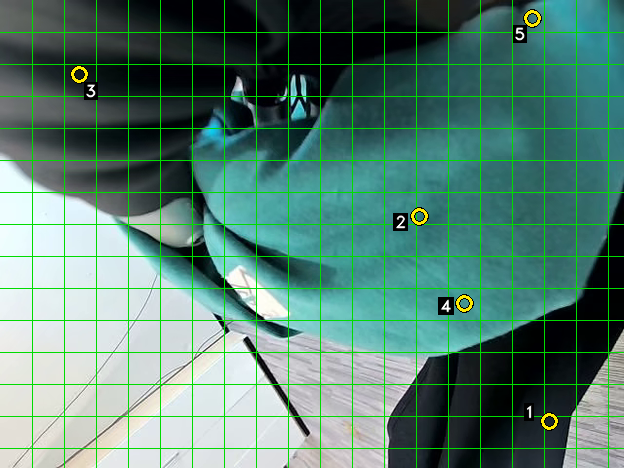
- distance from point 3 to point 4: 80 millimeters
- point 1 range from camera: 138 millimeters
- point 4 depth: 63 millimeters
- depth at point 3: 43 millimeters
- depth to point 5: 48 millimeters
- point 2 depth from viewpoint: 60 millimeters
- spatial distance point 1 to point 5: 171 millimeters
